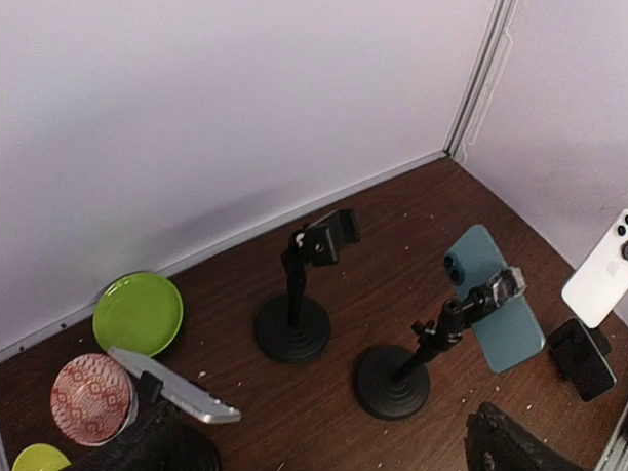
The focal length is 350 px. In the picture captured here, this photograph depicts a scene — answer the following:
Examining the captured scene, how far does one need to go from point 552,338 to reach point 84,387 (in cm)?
73.5

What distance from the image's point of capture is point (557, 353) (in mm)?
471

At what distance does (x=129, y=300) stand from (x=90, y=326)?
8.6 centimetres

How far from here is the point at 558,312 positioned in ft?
1.803

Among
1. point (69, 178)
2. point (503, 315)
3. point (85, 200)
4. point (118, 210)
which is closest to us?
point (503, 315)

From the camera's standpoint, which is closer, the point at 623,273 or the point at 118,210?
the point at 623,273

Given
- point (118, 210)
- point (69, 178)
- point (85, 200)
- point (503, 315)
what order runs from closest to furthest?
1. point (503, 315)
2. point (69, 178)
3. point (85, 200)
4. point (118, 210)

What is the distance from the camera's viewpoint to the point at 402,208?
68.9cm

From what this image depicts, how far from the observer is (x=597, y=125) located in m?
0.525

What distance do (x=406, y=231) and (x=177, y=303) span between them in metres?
0.434

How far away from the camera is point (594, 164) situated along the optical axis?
563 millimetres

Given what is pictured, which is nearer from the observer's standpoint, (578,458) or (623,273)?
(623,273)

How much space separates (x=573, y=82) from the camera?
0.534 meters

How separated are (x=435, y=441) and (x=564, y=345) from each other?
28.4cm

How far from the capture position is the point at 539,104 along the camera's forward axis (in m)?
0.625

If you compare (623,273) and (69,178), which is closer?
(623,273)

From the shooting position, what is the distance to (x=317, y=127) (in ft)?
1.864

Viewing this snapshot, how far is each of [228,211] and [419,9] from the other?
489 millimetres

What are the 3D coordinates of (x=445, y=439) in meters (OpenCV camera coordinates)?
(0.184, 0.284, 0.400)

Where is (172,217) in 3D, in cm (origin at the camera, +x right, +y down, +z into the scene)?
(-21.9, -3.0, 50.7)

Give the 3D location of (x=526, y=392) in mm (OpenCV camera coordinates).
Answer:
(345, 252, 446)

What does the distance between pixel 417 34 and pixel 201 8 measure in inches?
15.54

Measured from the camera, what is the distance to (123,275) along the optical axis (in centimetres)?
51.4
